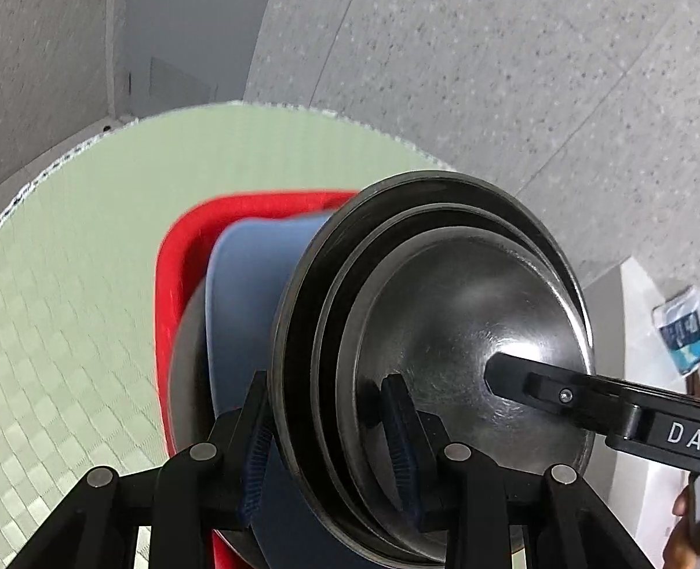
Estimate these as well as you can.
Point column 365, row 237 is it farther from camera than the pale green checked table mat located at column 55, row 293?
[A] No
[B] Yes
A
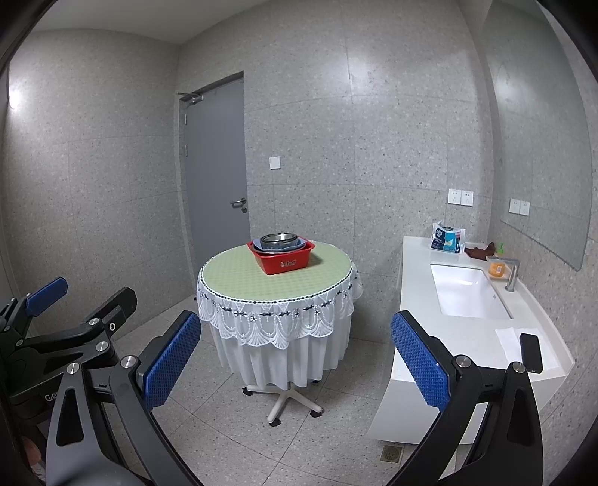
The round table located at column 273, row 284 is it farther from camera than the blue plate located at column 258, row 243?
[A] Yes
[B] No
B
